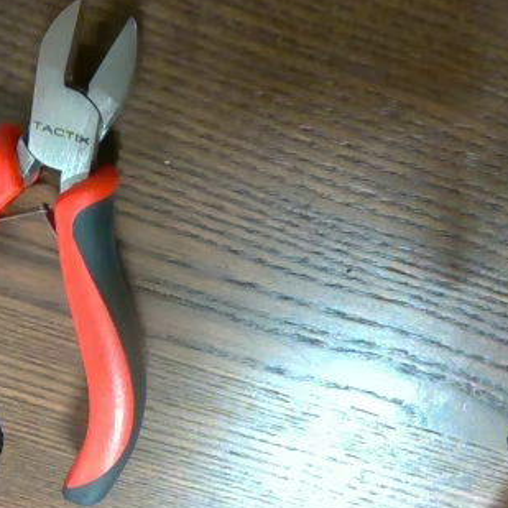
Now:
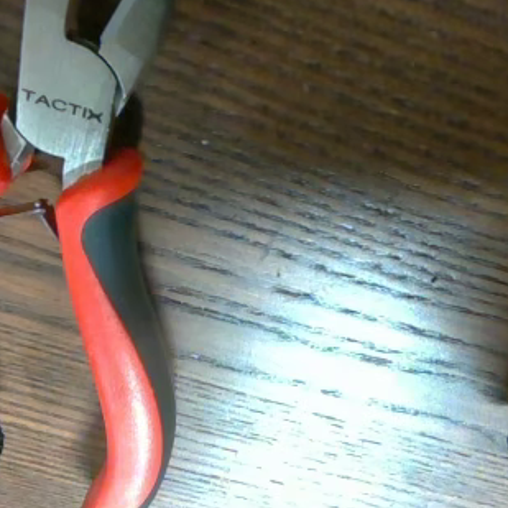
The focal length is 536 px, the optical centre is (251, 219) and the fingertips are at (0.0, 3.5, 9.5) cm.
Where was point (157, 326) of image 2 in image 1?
[132, 311]
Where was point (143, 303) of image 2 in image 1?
[121, 291]
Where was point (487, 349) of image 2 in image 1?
[397, 330]
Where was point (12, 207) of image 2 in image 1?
[22, 210]
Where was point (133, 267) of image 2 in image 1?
[113, 260]
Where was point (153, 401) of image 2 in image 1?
[128, 379]
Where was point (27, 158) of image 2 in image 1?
[35, 172]
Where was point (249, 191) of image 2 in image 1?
[201, 199]
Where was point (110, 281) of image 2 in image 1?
[96, 271]
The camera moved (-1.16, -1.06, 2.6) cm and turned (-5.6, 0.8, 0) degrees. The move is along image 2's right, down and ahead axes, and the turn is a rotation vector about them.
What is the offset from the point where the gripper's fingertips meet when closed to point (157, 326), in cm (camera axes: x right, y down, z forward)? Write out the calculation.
In image 1: (132, 311)
Lens distortion: small
Corrected for the turn = (132, 311) rotated by (5.6, -0.8, 0) degrees = (126, 258)
Shift in y = 258 - 326 = -68 px
Pixels from centre = 258 - 219 = 39 px
Depth = (focal length * move down - pixels from centre * move ahead) / shift = (536 * (-1.06) - 39 * 2.6) / (-68) = (-568.16 - 101.4) / (-68) = -669.56 / (-68) = 9.8 cm
Right of the camera = (x - centre x) * depth / focal length = (157 - 251) * 9.8 / 536 = -1.7 cm
Down from the camera = (y - centre y) * depth / focal length = (326 - 219) * 9.8 / 536 = 2.0 cm
Offset = (right, down, depth) - fingertips = (-1.7, 2.0, 9.8) - (0.0, 3.5, 9.5) = (-1.7, -1.5, 0.3) cm
Between the fingers? maybe
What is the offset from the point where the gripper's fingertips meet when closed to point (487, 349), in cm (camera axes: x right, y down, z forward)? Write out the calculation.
In image 1: (397, 330)
Lens distortion: small
Corrected for the turn = (397, 330) rotated by (5.6, -0.8, 0) degrees = (387, 276)
Shift in x = 387 - 487 = -100 px
Pixels from centre = 387 - 251 = 136 px
Depth = (focal length * move right - pixels from centre * move ahead) / shift = (536 * (-1.16) - 136 * 2.6) / (-100) = (-621.76 - 353.6) / (-100) = -975.36 / (-100) = 9.8 cm
Right of the camera = (x - centre x) * depth / focal length = (487 - 251) * 9.8 / 536 = 4.3 cm
Down from the camera = (y - centre y) * depth / focal length = (349 - 219) * 9.8 / 536 = 2.4 cm
Offset = (right, down, depth) - fingertips = (4.3, 2.4, 9.8) - (0.0, 3.5, 9.5) = (4.3, -1.1, 0.3) cm
Between the fingers? maybe
